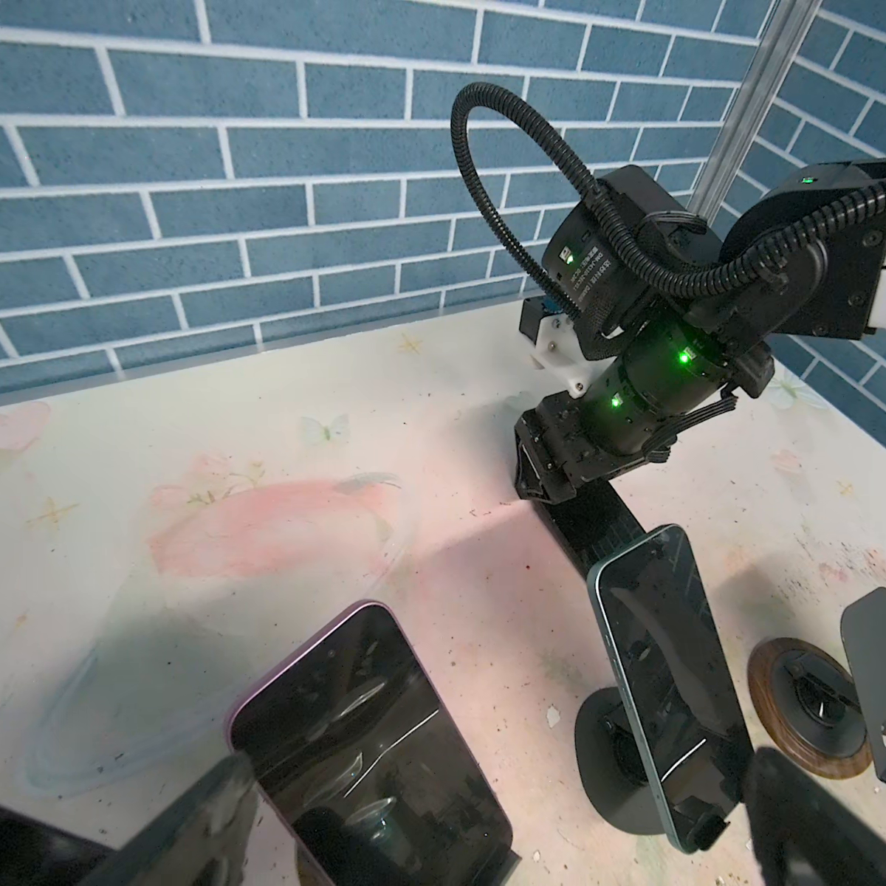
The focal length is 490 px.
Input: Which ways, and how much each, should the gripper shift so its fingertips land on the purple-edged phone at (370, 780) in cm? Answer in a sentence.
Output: Using the gripper's own axes, the move from the fingertips to the purple-edged phone at (370, 780) is 5.0 cm left, 10.5 cm down and 7.1 cm forward.
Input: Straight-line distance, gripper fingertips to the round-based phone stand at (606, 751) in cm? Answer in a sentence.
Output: The round-based phone stand at (606, 751) sits 26.9 cm from the gripper's fingertips.
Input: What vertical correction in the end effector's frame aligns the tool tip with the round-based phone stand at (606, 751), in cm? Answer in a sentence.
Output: The TCP, moving up or down in the gripper's own frame to center on the round-based phone stand at (606, 751), needs to go 20.6 cm down.
